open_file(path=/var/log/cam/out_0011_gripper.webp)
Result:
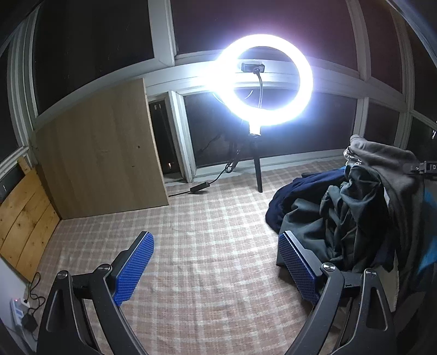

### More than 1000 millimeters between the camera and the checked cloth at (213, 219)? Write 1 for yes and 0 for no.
0

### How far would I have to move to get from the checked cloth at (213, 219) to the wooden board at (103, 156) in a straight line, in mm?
375

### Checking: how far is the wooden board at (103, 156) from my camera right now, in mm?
419

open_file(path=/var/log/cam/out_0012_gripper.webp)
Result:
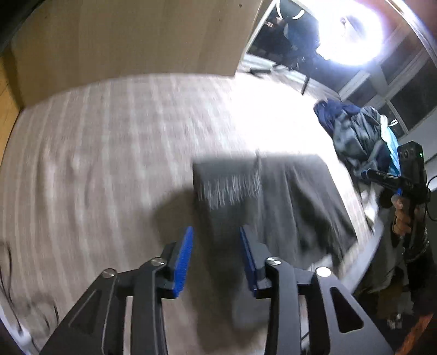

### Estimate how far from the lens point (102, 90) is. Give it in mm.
218

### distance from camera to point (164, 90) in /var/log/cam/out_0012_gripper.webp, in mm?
261

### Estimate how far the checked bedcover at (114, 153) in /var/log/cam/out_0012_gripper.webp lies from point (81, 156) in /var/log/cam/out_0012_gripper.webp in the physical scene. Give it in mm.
52

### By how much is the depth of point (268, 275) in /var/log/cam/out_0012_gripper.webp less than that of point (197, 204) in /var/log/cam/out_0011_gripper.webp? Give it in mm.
433

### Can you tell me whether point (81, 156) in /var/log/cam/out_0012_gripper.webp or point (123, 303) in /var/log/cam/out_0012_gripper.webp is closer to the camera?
point (123, 303) in /var/log/cam/out_0012_gripper.webp

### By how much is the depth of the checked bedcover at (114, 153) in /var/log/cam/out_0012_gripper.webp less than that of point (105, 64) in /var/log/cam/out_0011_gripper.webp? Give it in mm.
127

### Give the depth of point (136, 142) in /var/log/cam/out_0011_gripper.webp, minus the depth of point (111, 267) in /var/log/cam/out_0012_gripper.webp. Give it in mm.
280

